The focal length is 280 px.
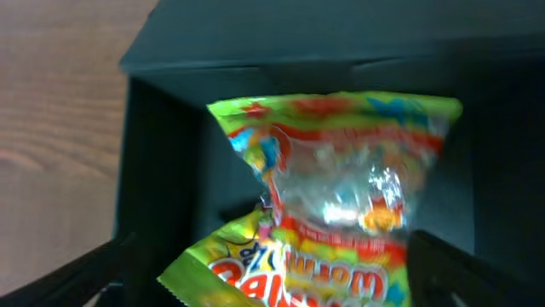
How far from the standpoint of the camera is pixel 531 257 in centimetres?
11.6

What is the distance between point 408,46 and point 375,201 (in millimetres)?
80

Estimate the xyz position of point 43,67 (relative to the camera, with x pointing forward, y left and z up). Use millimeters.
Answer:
(273, 227, 84)

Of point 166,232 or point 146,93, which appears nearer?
point 146,93

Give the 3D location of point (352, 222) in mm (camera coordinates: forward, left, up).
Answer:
(157, -47, -40)

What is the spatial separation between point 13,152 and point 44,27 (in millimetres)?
129

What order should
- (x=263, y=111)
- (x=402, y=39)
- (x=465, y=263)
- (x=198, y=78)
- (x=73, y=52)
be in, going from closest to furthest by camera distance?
1. (x=465, y=263)
2. (x=402, y=39)
3. (x=198, y=78)
4. (x=263, y=111)
5. (x=73, y=52)

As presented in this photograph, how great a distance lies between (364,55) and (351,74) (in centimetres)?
1.3

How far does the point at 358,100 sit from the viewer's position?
15.0cm

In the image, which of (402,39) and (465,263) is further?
(402,39)

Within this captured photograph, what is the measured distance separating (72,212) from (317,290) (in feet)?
0.734

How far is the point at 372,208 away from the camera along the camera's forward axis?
0.499ft

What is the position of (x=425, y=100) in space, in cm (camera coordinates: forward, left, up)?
(14.2, -8.0, 2.7)

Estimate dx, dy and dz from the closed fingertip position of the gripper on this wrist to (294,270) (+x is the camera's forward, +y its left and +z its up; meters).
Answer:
(0.064, -0.014, -0.033)

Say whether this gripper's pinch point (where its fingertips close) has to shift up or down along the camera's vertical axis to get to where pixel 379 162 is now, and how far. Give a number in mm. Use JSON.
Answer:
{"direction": "up", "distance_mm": 29}

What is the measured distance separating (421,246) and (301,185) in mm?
82

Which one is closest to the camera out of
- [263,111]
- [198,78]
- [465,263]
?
[465,263]

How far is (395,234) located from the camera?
0.505 feet

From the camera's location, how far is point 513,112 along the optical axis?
127 mm

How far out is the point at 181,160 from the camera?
0.191 m

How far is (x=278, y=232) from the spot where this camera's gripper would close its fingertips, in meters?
0.070

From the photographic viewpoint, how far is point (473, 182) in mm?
163

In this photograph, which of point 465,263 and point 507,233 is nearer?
point 465,263

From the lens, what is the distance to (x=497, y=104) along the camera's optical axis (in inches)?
5.50

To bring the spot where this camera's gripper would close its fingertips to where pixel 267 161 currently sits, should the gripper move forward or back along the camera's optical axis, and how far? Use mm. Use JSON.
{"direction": "forward", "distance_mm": 68}

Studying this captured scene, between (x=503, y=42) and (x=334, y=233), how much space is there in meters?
0.117

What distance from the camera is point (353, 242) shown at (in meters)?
0.158
